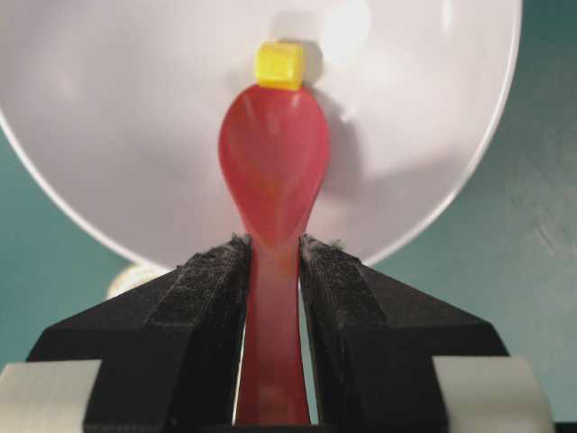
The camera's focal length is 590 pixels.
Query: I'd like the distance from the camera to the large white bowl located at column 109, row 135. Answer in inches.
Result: Maybe 7.9 in.
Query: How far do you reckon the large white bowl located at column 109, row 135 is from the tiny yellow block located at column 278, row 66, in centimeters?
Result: Estimated: 6.2 cm.
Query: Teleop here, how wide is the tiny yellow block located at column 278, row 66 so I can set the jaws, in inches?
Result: 0.7 in
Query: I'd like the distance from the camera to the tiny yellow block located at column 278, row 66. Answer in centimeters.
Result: 19.8 cm, roughly.
